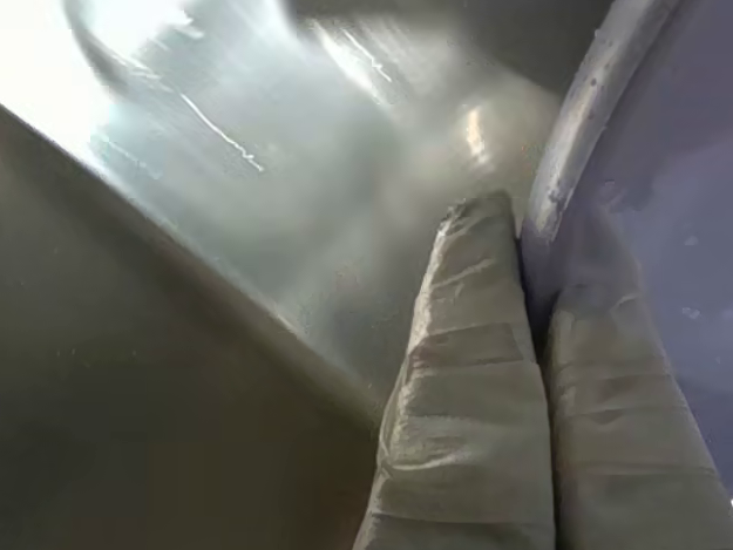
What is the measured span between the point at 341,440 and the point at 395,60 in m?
0.149

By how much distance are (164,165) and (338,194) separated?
54 millimetres

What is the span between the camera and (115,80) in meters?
0.224

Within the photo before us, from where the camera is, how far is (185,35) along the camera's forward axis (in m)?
0.217

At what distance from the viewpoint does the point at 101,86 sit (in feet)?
0.740

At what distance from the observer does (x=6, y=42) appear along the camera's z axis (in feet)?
0.730

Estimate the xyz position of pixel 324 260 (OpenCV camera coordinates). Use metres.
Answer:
(-0.014, -0.005, 0.265)

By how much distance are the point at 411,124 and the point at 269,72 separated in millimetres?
45

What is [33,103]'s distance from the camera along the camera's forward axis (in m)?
0.230

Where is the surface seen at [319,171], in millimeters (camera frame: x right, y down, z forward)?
(-14, -33, 242)

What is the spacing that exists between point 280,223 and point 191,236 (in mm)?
30

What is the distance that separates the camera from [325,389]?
294 millimetres

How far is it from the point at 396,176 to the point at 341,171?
0.058 ft

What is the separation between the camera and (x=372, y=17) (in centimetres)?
21.0

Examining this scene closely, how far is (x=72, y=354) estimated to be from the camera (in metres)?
0.254

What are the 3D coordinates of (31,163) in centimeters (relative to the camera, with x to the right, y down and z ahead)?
(-10.1, -3.4, 24.0)

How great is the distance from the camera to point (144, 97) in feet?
0.747

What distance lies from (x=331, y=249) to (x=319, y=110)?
52mm
